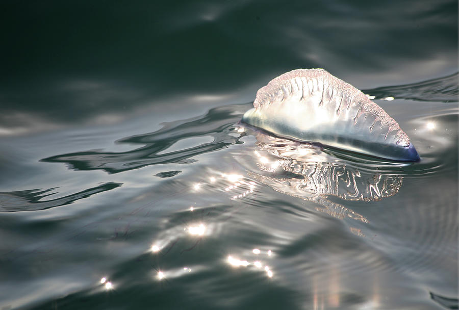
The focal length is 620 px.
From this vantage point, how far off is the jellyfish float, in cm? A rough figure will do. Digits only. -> 64
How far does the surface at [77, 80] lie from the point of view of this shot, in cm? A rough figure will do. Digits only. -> 83
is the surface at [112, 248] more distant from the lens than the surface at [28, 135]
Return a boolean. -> false
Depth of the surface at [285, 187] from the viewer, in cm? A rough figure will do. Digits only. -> 56
